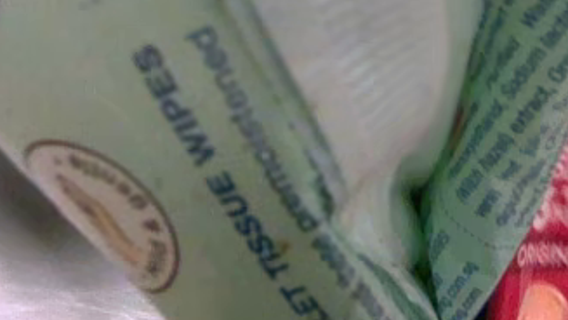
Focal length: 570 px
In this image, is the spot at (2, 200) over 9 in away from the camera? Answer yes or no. No.
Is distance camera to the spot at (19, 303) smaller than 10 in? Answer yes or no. Yes.
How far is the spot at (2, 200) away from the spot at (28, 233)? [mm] 8 mm.
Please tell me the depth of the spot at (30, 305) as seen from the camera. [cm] 11.9 cm.
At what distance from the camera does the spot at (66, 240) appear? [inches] 4.6 in.
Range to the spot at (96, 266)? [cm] 12.0 cm.
